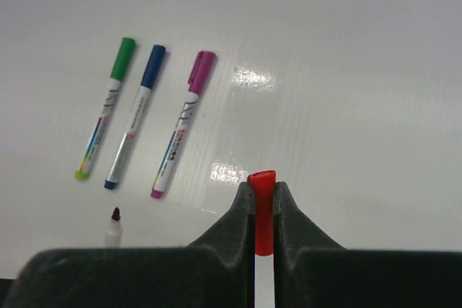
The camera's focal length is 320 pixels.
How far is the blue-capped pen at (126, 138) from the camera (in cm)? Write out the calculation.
Physical size ~ 14.1 cm
Opposite edges: (109, 189), (160, 46)
Apparent size = sqrt((160 - 109)**2 + (189 - 46)**2) = 152 px
Distance = focal length * physical size / apparent size = 320 * 14.1 / 152 = 29.7 cm
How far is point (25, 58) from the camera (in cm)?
33.4
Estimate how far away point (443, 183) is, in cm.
25.1
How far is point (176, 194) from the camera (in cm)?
28.8
